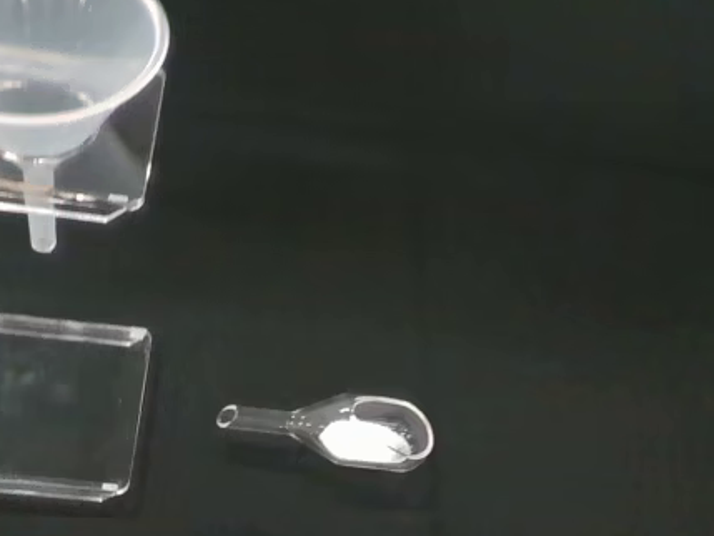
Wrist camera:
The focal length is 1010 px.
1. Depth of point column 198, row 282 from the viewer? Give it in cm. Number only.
56.0
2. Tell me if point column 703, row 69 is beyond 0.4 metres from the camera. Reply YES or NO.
YES
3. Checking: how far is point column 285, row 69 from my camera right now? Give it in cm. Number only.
69.9
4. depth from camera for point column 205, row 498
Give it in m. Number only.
0.475
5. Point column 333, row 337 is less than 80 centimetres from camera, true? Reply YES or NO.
YES
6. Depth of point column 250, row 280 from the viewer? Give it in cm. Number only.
56.9
